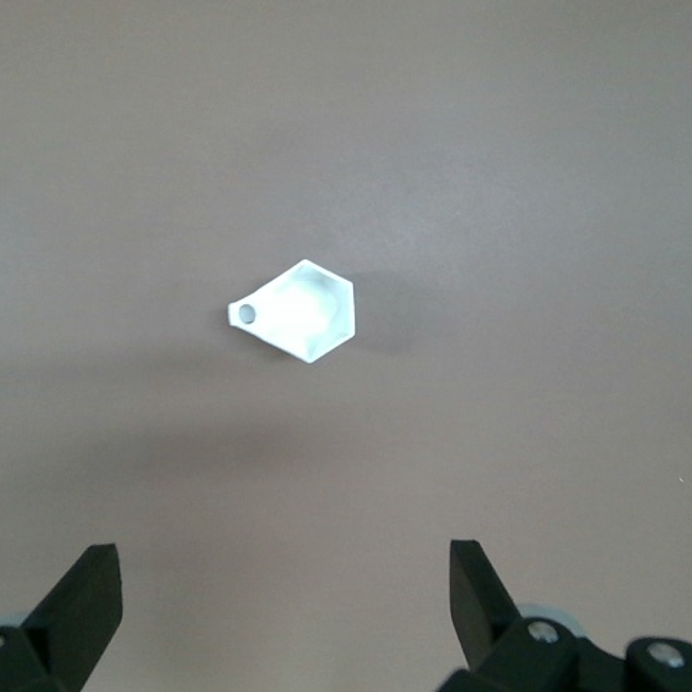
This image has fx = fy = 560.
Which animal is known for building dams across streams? The beaver
Vertical misalignment, gripper frame, to the point at (x=302, y=312): how much and which way? Give it in centimetres. Format: JSON Count up as positive. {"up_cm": 5}
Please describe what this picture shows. The picture shows a small, white, shallow dish-like object with a hole at its narrow end, lying on a plain greyish surface, with the black jaws of a gripper visible at the bottom.
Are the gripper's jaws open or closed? The gripper's jaws are open, with a wide gap between them.
Suppose you drive the end effector forward by 20cm. Would you still come up short of the point at (x=302, y=312)? Format: JSON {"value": true}
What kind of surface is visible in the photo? It is a plain, smooth, greyish-brown surface.
